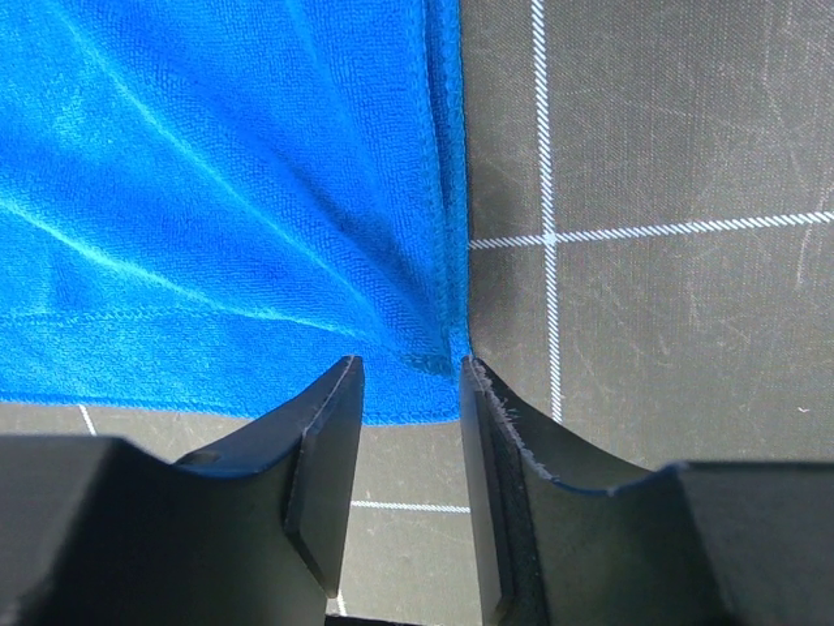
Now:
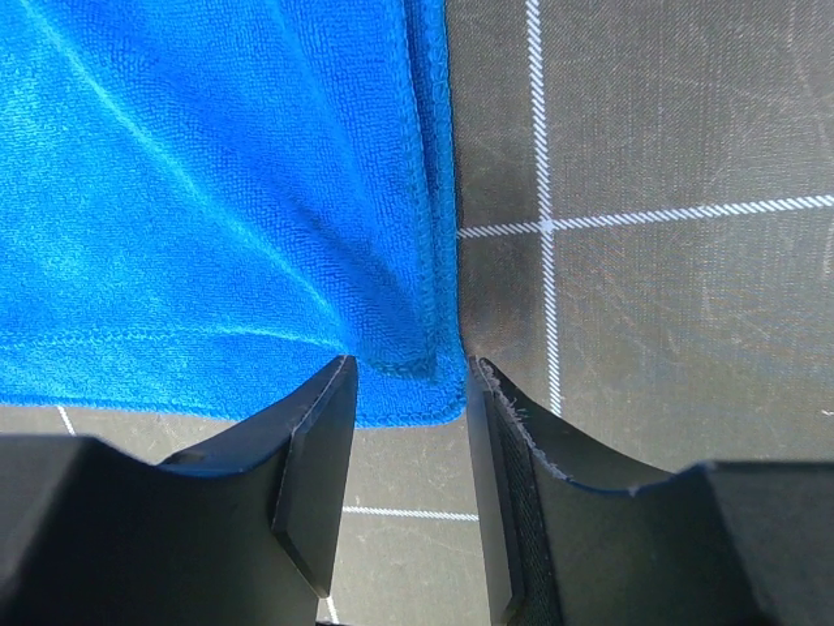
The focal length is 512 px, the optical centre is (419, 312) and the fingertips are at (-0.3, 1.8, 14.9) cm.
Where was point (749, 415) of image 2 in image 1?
[734, 412]
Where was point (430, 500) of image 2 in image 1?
[438, 494]
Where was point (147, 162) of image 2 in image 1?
[190, 169]
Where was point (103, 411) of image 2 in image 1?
[125, 410]
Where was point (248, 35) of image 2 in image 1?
[280, 64]
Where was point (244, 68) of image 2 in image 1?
[276, 93]
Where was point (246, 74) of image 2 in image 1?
[278, 98]
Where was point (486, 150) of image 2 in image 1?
[496, 170]
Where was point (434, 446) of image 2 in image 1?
[443, 442]
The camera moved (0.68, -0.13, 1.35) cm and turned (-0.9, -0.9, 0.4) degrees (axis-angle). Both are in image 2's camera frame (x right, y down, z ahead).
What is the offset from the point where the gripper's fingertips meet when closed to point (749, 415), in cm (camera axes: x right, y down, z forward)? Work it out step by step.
Same point in image 1: (734, 412)
Lens distortion: small
Without the rotation = (734, 412) rotated by (0.9, 0.9, -0.4) degrees = (745, 402)
Parallax in y = 402 - 415 = -13 px
Pixels from centre = 402 - 312 = 90 px
Depth = (focal length × move down - pixels from centre × move ahead) / parallax = (512 × (-0.13) - 90 × 1.35) / (-13) = (-66.56 - 121.5) / (-13) = -188.06 / (-13) = 14.5 cm
Right of the camera ≈ 9.5 cm
Down from the camera ≈ 3.0 cm
From the fingertips = (right, down, depth) - fingertips = (9.5, 3.0, 14.5) - (-0.3, 1.8, 14.9) = (9.8, 1.2, -0.4) cm
Between the fingers? no
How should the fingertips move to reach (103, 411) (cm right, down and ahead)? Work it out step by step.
Same point in image 1: (125, 410)
Lens distortion: small
Without the rotation = (125, 410) rotated by (0.9, 0.9, -0.4) degrees = (137, 403)
Parallax in x = 137 - 103 = 34 px
Pixels from centre = 137 - 419 = -282 px
Depth = (focal length × move right - pixels from centre × move ahead) / parallax = (512 × 0.68 - (-282) × 1.35) / 34 = (348.16 - (-380.7)) / 34 = 728.86 / 34 = 21.4 cm
Right of the camera ≈ -13.4 cm
Down from the camera ≈ 4.2 cm
From the fingertips = (right, down, depth) - fingertips = (-13.4, 4.2, 21.4) - (-0.3, 1.8, 14.9) = (-13.1, 2.4, 6.5) cm
Between the fingers? no
